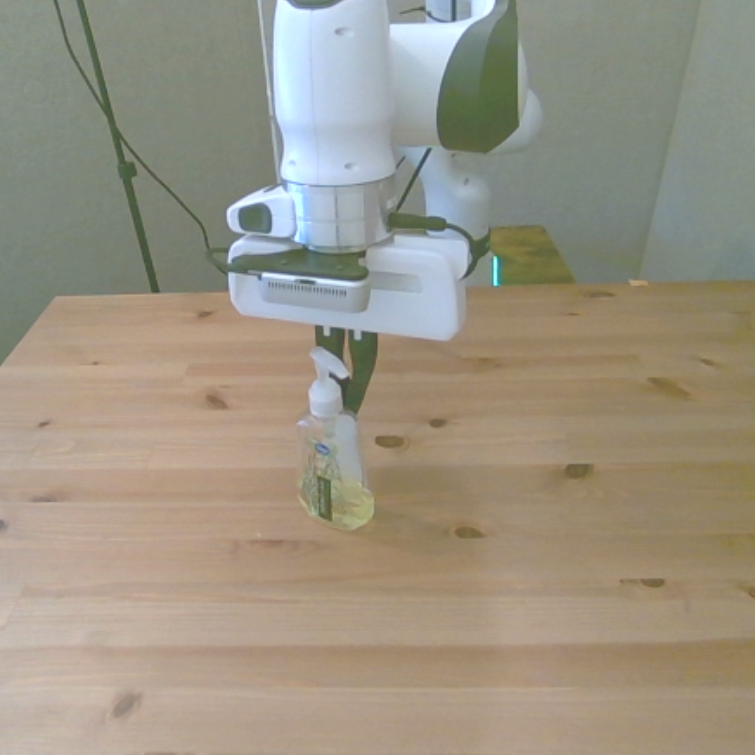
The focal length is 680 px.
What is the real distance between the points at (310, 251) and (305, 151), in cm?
8.0
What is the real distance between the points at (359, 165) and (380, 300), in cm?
10.8
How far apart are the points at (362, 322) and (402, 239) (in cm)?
7.6
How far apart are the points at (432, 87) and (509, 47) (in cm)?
6.3
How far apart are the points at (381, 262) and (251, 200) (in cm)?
11.4
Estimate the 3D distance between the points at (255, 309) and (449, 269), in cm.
17.5
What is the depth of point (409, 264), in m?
0.512
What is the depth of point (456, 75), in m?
0.500
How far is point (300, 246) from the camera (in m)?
0.542
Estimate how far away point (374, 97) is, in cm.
46.4
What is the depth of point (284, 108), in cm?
47.1
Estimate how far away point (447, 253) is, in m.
0.507
